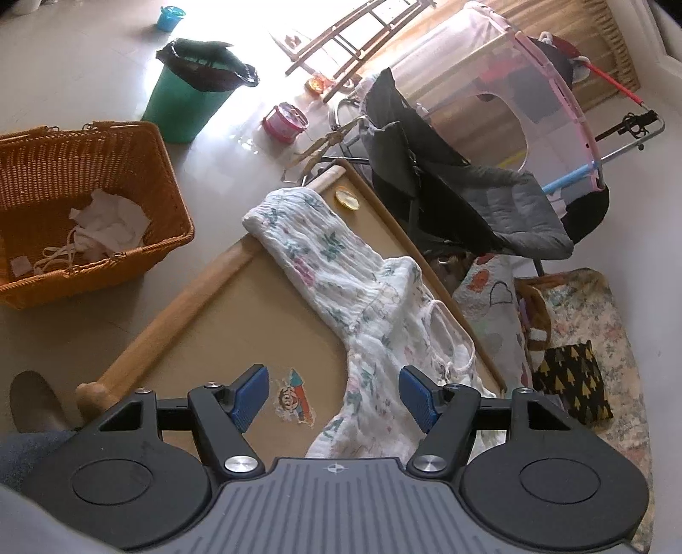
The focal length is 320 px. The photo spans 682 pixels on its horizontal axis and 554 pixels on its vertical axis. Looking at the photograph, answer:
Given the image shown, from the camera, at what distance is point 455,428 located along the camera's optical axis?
0.232 ft

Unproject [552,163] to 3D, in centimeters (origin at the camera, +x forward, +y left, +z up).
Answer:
(107.3, -94.0, 57.4)

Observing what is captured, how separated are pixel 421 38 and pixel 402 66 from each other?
0.817 feet

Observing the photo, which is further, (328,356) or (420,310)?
(420,310)

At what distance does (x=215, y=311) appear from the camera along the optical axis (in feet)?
0.61

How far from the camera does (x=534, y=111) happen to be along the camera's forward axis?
977 mm

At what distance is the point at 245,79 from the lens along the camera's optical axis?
0.63 metres

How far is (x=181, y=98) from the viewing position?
608 millimetres

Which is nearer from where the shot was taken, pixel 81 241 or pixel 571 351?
pixel 81 241

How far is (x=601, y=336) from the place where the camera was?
111.4 centimetres

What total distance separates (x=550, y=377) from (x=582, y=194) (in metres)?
0.89

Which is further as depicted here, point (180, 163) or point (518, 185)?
point (518, 185)

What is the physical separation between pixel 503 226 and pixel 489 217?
2.49 inches

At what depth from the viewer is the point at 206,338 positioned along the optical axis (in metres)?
0.17

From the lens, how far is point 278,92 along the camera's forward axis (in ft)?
4.20

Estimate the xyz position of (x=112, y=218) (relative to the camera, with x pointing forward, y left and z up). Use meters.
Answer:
(0.526, 0.459, 0.156)

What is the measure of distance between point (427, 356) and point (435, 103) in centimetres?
130.1

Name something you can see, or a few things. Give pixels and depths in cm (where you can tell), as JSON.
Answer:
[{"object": "low wooden table", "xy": [239, 324], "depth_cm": 19.6}, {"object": "white floral garment", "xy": [362, 307], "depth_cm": 27.7}, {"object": "orange wicker basket", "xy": [64, 200]}, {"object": "green bin", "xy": [188, 102], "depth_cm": 62.4}, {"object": "black folding chair", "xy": [448, 200], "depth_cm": 74.6}]
